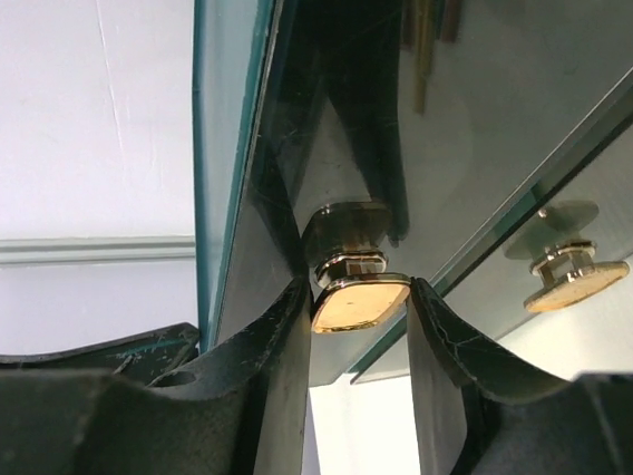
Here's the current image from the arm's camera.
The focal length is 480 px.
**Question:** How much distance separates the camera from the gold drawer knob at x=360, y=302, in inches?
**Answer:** 5.8

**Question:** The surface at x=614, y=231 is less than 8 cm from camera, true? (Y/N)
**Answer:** N.

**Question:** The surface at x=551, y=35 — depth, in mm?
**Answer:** 90

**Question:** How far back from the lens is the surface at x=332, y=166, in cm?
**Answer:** 11.5

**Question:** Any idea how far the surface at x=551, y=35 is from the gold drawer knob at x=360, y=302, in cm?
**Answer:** 8.9

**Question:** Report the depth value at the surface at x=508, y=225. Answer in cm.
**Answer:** 15.3

